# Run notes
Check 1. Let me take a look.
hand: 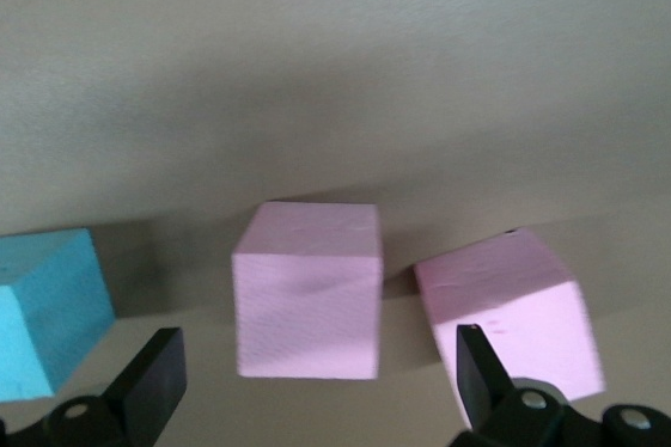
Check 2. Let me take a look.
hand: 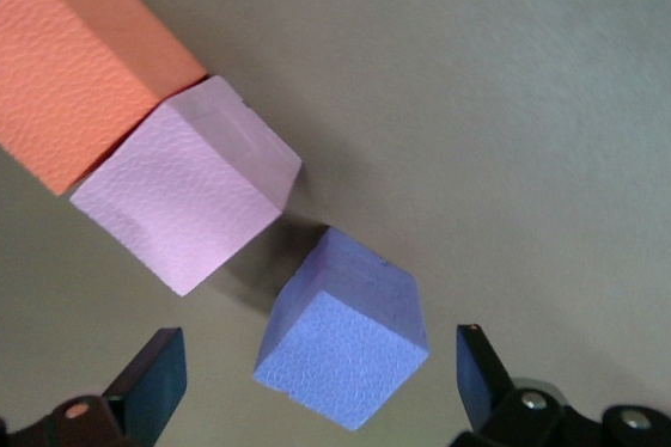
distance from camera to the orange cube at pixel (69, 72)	16.1 cm
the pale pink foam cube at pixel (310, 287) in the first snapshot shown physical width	6.1 cm
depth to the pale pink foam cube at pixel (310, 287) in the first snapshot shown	18.8 cm
